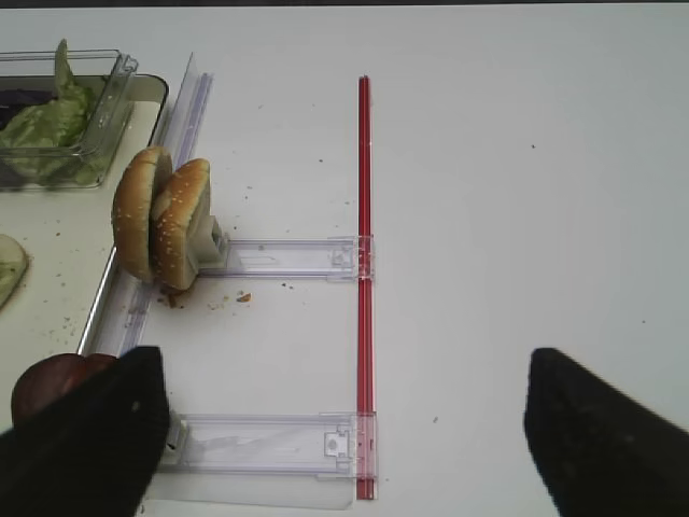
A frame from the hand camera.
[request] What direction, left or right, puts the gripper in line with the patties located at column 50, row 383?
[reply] left
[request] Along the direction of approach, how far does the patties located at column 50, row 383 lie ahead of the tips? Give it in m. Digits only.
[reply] 0.133
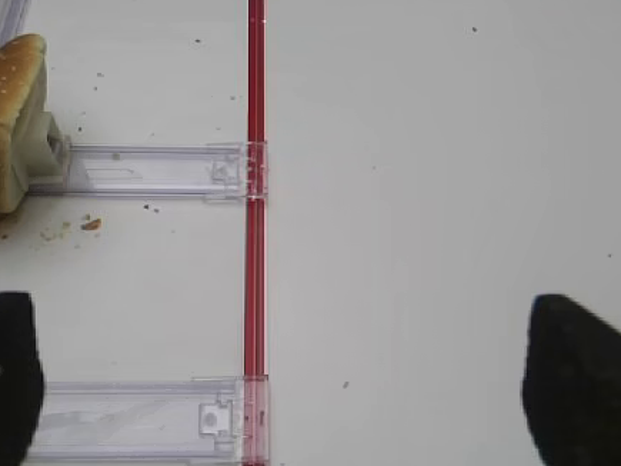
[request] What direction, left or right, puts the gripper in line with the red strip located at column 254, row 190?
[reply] left
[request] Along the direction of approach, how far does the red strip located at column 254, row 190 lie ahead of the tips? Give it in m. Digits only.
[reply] 0.265
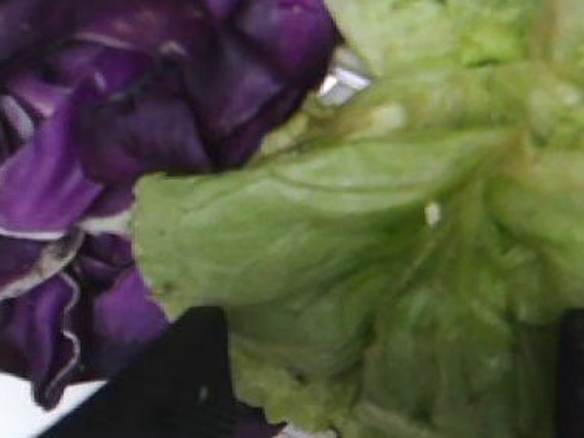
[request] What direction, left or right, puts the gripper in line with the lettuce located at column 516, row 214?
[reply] right
